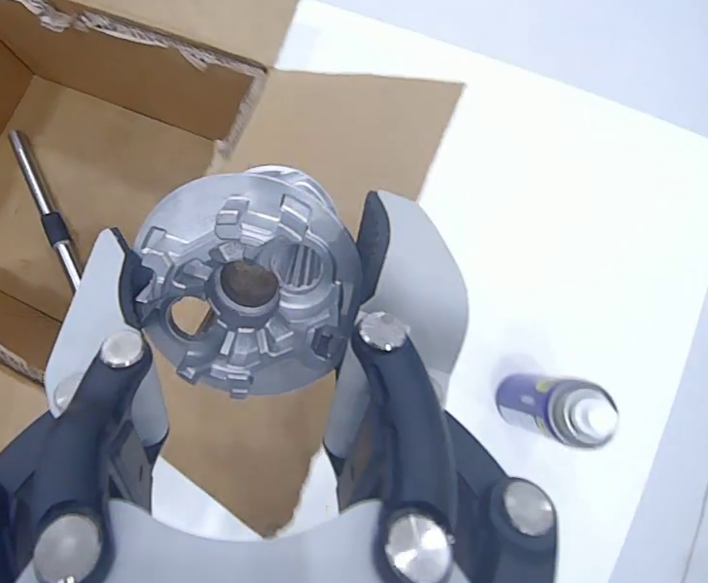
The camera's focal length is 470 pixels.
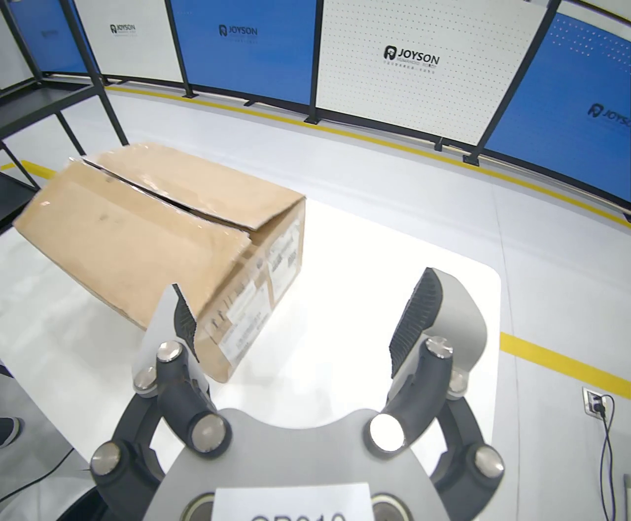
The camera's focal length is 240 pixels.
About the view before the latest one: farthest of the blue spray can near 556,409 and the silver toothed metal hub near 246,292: The blue spray can
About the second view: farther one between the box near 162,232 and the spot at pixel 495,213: The spot at pixel 495,213
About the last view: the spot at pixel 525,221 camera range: 60.5 inches
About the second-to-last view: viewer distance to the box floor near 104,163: 16.3 inches
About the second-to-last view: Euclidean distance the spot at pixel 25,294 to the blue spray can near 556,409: 17.3 inches
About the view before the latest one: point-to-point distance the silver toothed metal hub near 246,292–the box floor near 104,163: 14.7 inches
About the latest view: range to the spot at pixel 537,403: 33.5 inches
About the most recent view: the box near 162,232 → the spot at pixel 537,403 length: 52.8 inches
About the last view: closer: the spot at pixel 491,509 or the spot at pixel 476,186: The spot at pixel 491,509
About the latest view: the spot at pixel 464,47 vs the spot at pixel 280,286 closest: The spot at pixel 280,286
